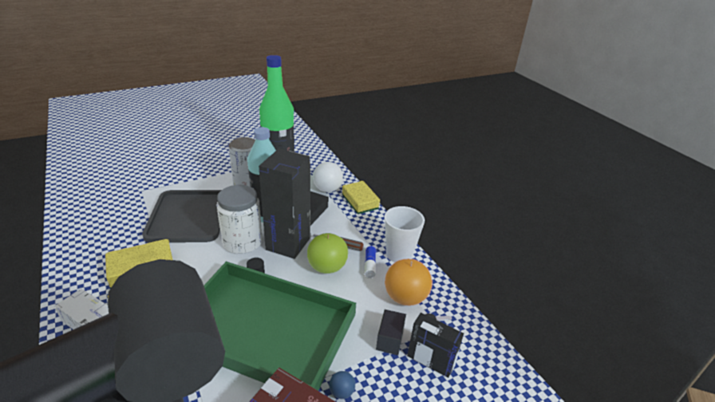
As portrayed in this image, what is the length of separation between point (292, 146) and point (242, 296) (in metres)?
0.395

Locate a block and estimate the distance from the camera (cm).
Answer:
(391,332), 72.0 cm

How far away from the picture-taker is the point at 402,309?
812 mm

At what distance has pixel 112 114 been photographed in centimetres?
137.7

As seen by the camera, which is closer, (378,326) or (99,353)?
(99,353)

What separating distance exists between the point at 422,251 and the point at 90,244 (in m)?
0.663

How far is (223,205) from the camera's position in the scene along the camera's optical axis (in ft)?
2.758

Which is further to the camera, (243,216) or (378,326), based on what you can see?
(243,216)

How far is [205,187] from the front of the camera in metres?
1.088

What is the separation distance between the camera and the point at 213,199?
3.429 ft

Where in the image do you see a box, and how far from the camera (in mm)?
(286, 202), 827 mm

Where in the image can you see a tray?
(183,217)

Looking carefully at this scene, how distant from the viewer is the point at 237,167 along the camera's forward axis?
102.3 centimetres

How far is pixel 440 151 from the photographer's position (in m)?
2.822

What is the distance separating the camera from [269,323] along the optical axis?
76.6cm

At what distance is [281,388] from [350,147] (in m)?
2.274

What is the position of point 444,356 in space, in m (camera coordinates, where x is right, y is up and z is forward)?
(0.130, -0.233, 0.686)

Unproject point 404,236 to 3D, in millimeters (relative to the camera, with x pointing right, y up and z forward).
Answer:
(89, -66, 858)

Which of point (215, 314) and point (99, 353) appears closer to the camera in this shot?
point (99, 353)

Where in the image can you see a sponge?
[361,197]

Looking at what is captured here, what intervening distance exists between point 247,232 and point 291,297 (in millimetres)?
157
